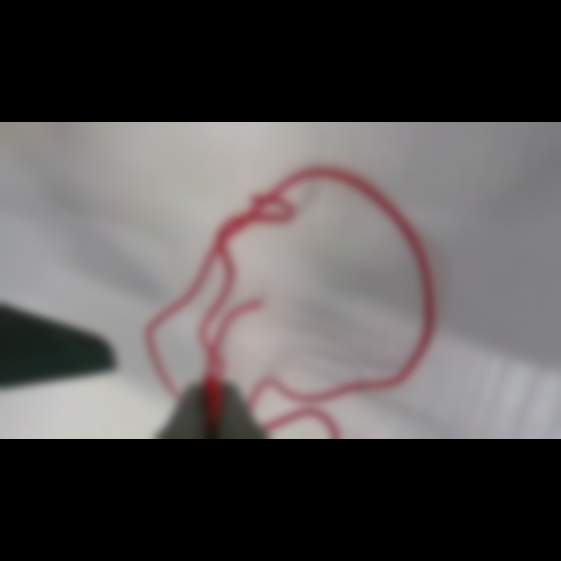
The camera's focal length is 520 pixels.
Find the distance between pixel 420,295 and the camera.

16.3 centimeters

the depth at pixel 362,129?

16.0 centimeters

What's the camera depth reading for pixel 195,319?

22.2 centimeters

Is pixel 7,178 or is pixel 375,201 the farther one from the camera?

pixel 7,178

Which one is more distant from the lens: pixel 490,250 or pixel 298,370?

pixel 298,370

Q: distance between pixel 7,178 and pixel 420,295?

23.0 centimeters

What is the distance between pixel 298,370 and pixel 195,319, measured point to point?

5.3 centimeters

